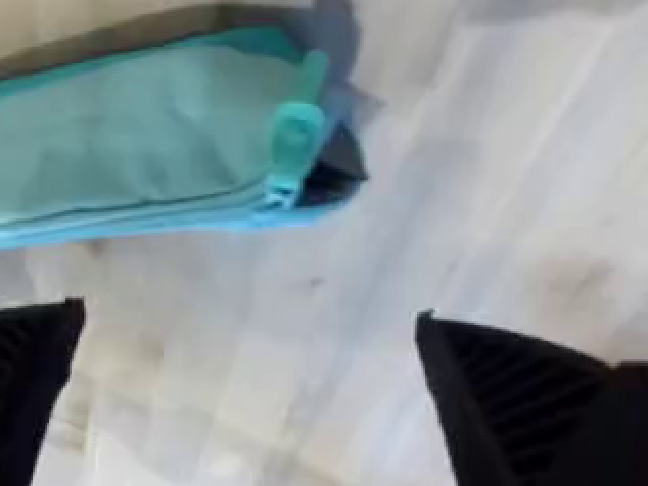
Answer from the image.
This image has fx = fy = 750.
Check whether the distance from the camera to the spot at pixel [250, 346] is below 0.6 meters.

yes

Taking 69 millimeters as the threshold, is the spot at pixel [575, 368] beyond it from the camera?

yes

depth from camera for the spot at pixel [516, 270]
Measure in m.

0.394

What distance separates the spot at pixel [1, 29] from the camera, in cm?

33.7

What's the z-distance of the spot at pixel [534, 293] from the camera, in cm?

40.4

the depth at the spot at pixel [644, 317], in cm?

40.5

